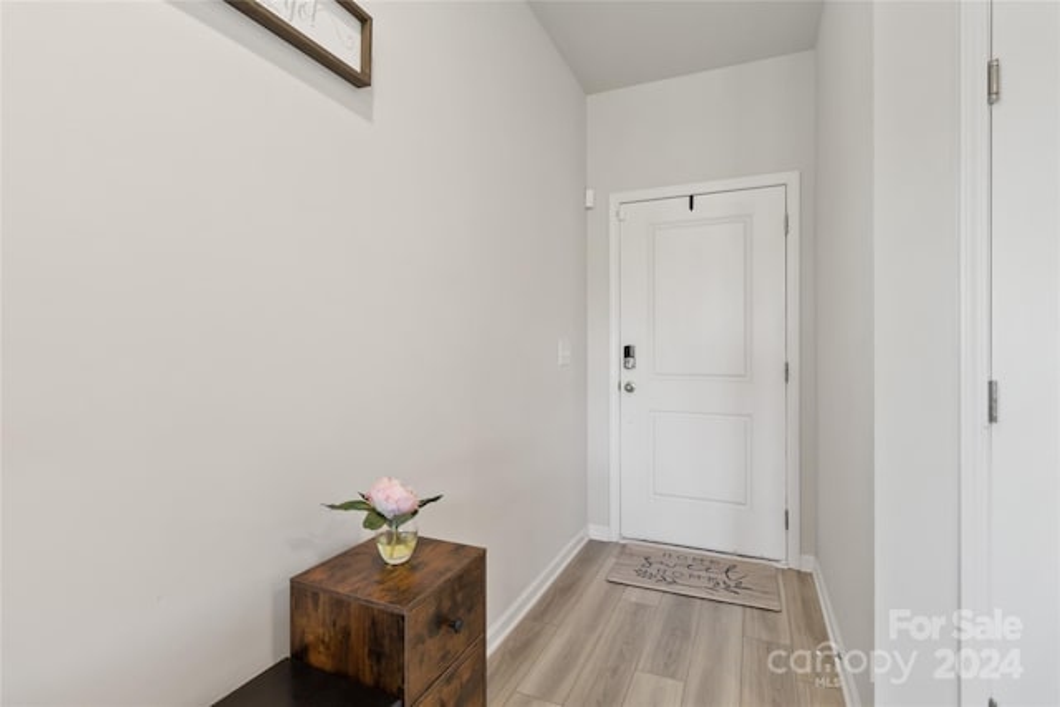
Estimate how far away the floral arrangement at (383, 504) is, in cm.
108.1
